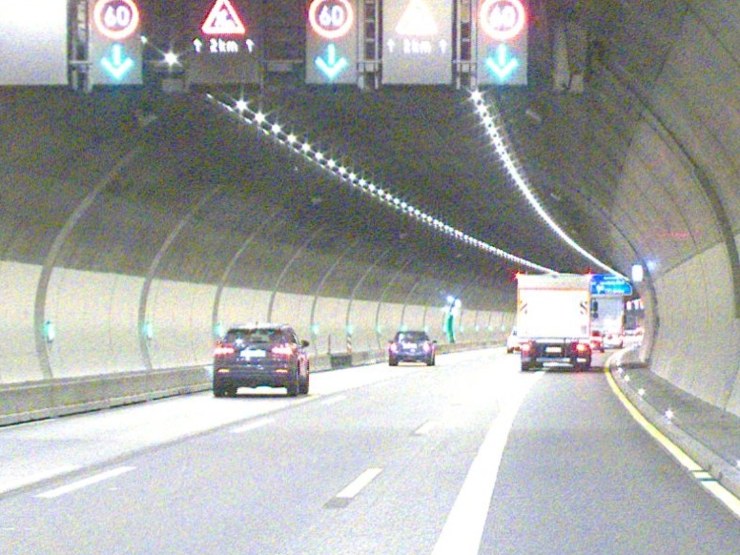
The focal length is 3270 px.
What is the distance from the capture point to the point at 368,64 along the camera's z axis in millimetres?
51606

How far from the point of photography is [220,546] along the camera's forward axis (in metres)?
22.3

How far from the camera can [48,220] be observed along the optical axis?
79.3 meters

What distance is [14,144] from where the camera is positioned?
69166 millimetres

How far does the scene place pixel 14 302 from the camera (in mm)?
78543

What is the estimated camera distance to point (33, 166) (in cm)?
7326

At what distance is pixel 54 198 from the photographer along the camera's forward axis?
78.6m

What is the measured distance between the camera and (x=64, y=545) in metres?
22.1
